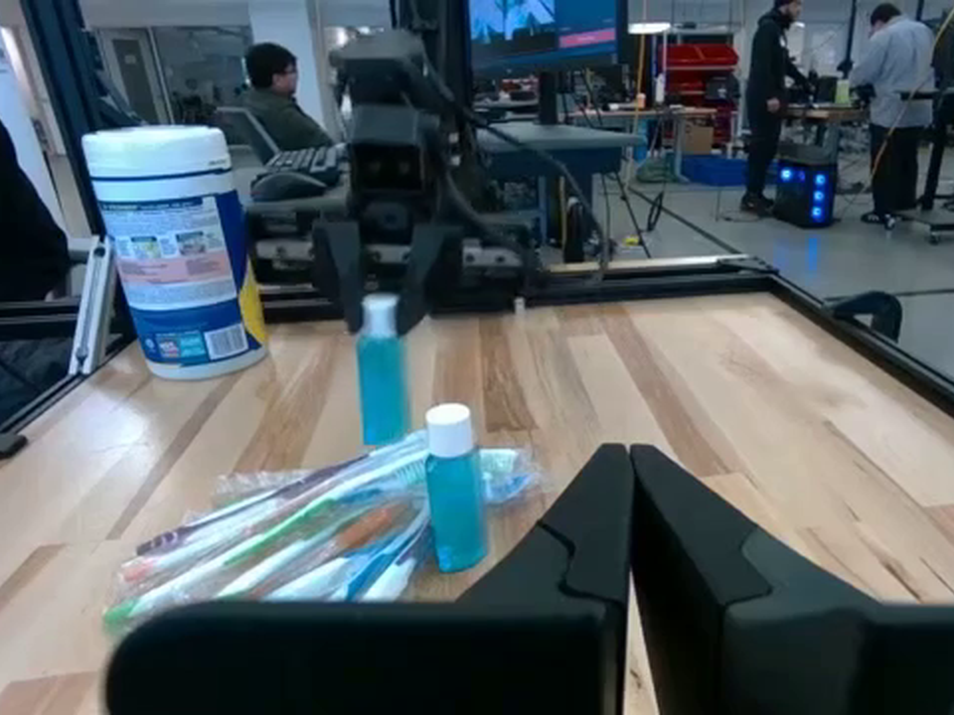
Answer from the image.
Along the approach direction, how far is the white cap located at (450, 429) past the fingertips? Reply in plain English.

For the fingertips to be even with the white cap located at (450, 429), the arm must advance 0.197 metres.

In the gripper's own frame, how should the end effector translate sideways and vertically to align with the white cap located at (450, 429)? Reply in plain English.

The alignment correction needed for the white cap located at (450, 429) in the gripper's frame is 0.070 metres left and 0.091 metres down.

